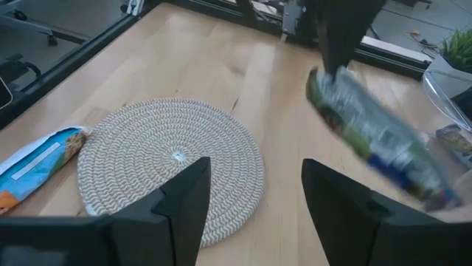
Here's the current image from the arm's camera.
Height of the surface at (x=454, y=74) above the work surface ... 58 millimetres
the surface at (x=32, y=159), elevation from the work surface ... 22 millimetres
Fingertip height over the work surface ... 142 millimetres
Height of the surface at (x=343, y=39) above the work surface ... 170 millimetres
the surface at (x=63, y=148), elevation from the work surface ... 19 millimetres
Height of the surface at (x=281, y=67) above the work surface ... 0 millimetres
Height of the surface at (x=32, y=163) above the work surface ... 21 millimetres
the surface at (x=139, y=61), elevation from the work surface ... 0 millimetres
